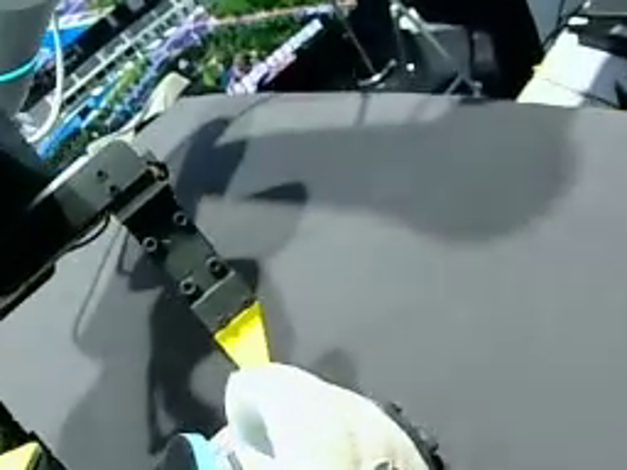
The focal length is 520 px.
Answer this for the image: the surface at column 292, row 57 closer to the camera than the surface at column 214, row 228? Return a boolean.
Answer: false
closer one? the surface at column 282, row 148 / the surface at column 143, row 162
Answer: The surface at column 143, row 162, by the look of it.
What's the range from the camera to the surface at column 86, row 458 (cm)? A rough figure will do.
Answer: I'd estimate 30 centimeters.
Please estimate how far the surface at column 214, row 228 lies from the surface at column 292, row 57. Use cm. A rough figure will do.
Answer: ~216 centimeters
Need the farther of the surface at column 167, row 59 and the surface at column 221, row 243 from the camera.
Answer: The more distant is the surface at column 167, row 59.
